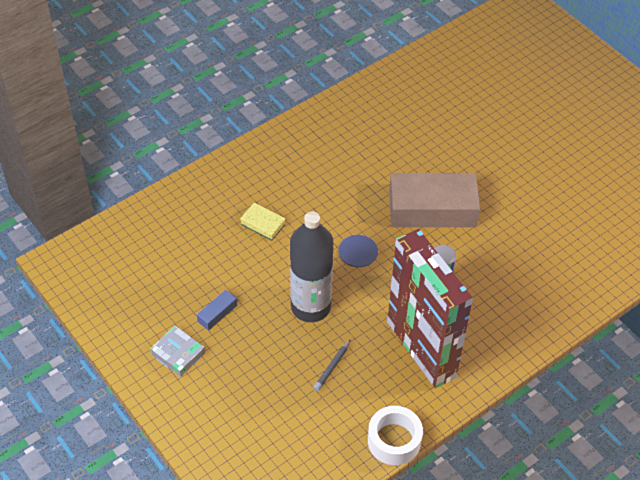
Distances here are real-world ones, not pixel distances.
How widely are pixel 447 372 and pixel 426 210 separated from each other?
0.409 metres

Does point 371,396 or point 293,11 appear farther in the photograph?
point 293,11

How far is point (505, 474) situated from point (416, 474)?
0.823 feet

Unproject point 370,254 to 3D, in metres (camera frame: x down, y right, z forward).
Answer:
(0.032, 0.113, 2.683)

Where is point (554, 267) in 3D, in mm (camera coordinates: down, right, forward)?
(61, 522, 2674)

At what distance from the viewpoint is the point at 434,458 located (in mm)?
3403

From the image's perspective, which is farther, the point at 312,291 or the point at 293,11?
the point at 293,11

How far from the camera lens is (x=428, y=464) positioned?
3391mm

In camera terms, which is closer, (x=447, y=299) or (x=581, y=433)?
(x=447, y=299)

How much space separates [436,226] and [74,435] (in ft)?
4.363

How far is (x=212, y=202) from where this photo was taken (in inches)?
109.09

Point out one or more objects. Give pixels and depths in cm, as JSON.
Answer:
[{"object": "marker", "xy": [331, 367], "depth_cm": 249.6}, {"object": "box", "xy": [428, 308], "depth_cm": 233.8}]

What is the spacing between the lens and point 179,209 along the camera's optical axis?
2757mm

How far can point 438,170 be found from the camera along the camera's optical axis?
2.838 meters

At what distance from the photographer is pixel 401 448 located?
2.348 m

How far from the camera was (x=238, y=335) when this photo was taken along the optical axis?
2555 mm

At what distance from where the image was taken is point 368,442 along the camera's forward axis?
2.399m

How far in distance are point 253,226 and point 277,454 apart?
22.03 inches
